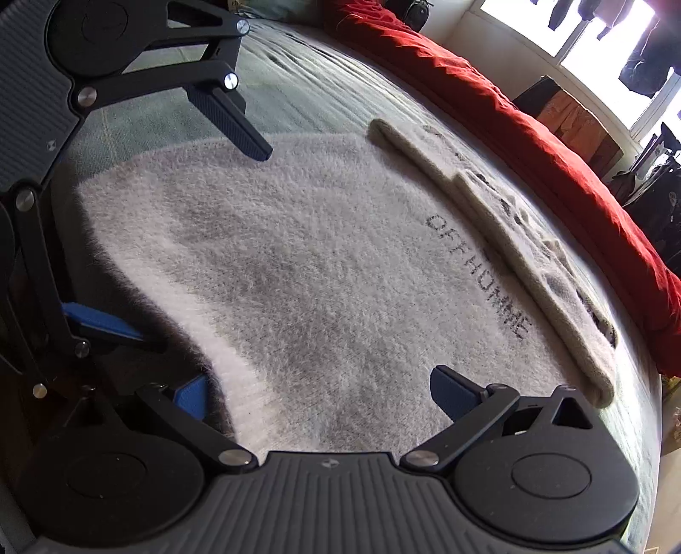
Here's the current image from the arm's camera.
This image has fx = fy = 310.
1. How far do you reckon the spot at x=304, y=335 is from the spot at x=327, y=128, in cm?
About 29.4 centimeters.
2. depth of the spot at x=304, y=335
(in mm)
Maybe 185 millimeters.
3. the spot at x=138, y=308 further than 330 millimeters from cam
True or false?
False.
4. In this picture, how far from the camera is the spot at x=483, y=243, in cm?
32.6 centimeters.
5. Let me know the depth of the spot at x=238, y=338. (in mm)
It's about 167 millimeters away.
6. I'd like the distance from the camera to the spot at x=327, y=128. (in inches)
14.3 inches.
